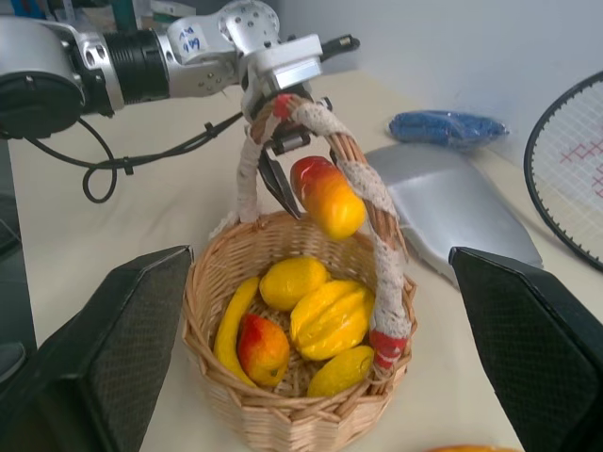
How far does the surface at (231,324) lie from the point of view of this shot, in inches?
12.6

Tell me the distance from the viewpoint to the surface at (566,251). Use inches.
20.4

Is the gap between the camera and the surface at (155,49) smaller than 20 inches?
Yes.

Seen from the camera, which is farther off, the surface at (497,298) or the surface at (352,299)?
surface at (352,299)

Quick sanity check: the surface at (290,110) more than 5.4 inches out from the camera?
Yes.

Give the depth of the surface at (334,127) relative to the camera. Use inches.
7.9

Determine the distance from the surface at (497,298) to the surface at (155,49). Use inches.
11.4

